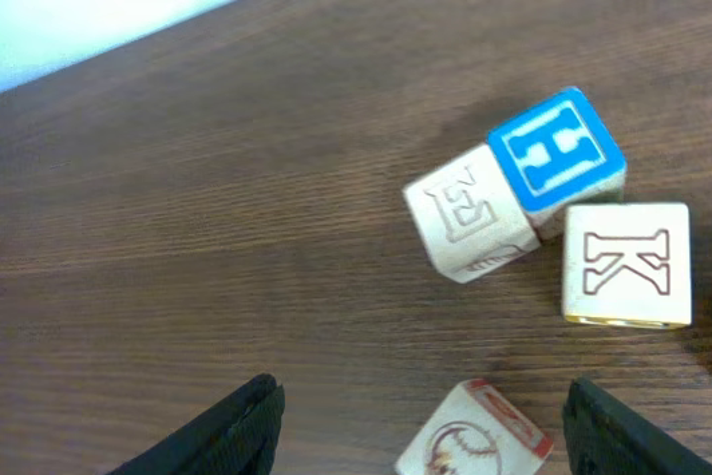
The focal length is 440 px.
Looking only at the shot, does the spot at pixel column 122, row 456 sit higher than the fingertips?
no

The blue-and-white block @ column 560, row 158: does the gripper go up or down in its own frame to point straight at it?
up

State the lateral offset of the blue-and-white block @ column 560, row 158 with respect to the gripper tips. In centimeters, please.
right: 4.0 cm

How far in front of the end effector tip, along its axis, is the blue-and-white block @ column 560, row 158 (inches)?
2.0 in

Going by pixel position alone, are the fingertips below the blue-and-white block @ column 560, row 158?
yes

